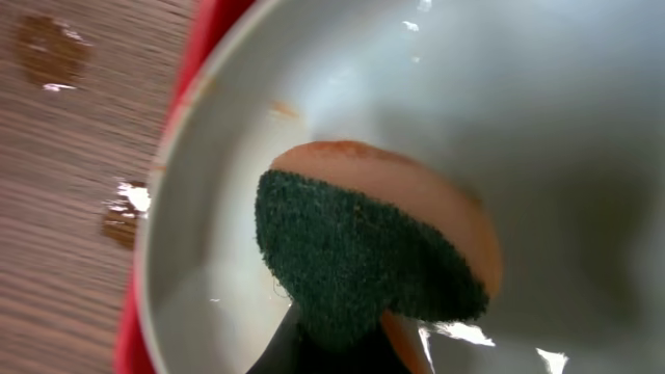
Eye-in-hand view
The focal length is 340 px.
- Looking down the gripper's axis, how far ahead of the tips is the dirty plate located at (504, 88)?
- ~1.0 cm
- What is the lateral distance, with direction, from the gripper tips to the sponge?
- right: 1.0 cm
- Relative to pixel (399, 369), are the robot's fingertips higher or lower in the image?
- higher
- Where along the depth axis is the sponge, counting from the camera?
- ~6.6 cm
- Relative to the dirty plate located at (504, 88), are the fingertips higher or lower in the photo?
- lower
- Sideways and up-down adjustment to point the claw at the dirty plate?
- right: 4.1 cm, up: 5.9 cm
